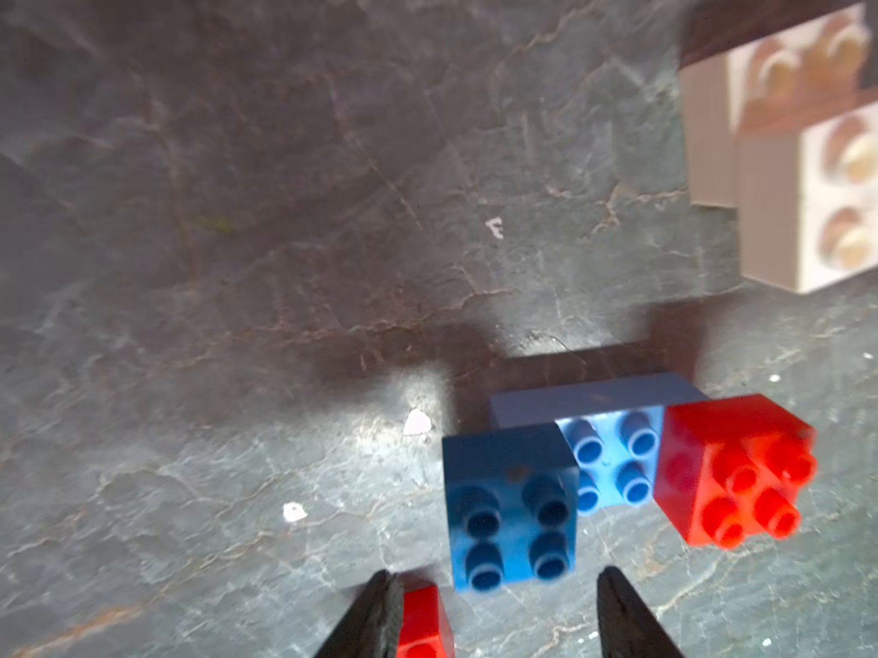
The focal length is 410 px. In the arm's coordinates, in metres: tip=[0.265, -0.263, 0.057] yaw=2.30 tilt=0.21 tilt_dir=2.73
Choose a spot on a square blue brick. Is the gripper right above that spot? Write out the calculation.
Square blue brick: at (511, 508)
Where the gripper would land: (495, 580)
Offset right in the image ≈ 0.004 m
Offset up in the image ≈ 0.018 m
Image right, in the arm's axes = (cos(yaw), sin(yaw)) = (cos(2.30), sin(2.30)) = (-0.666, 0.746)
Image up, in the arm's axes = (-sin(yaw), cos(yaw)) = (-0.746, -0.666)
Move = offset right · image right + offset up · image up = 0.004 · (-0.666, 0.746) + 0.018 · (-0.746, -0.666) = (-0.016, -0.009) m
New position = tip + move = (0.265, -0.263) + (-0.016, -0.009) = (0.249, -0.272) m
Distance to move = √((-0.016)² + (-0.009)²) = 0.018 m
Lined up (within 0.02 m)? 0.018 < 0.02, so yes
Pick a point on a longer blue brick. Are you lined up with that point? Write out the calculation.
Longer blue brick: at (610, 463)
Where the gripper would land: (495, 580)
Offset right in the image ≈ 0.038 m
Offset up in the image ≈ 0.011 m
Image right, in the arm's axes = (cos(yaw), sin(yaw)) = (cos(2.30), sin(2.30)) = (-0.666, 0.746)
Image up, in the arm's axes = (-sin(yaw), cos(yaw)) = (-0.746, -0.666)
Move = offset right · image right + offset up · image up = 0.038 · (-0.666, 0.746) + 0.011 · (-0.746, -0.666) = (-0.034, 0.021) m
New position = tip + move = (0.265, -0.263) + (-0.034, 0.021) = (0.231, -0.242) m
Distance to move = √((-0.034)² + 0.021²) = 0.040 m
Lined up (within 0.02 m)? 0.040 ≥ 0.02, so no
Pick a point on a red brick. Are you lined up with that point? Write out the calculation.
Red brick: at (731, 468)
Where the gripper would land: (495, 580)
Offset right in the image ≈ 0.058 m
Offset up in the image ≈ 0.022 m
Image right, in the arm's axes = (cos(yaw), sin(yaw)) = (cos(2.30), sin(2.30)) = (-0.666, 0.746)
Image up, in the arm's axes = (-sin(yaw), cos(yaw)) = (-0.746, -0.666)
Move = offset right · image right + offset up · image up = 0.058 · (-0.666, 0.746) + 0.022 · (-0.746, -0.666) = (-0.055, 0.029) m
New position = tip + move = (0.265, -0.263) + (-0.055, 0.029) = (0.210, -0.234) m
Distance to move = √((-0.055)² + 0.029²) = 0.062 m
Lined up (within 0.02 m)? 0.062 ≥ 0.02, so no
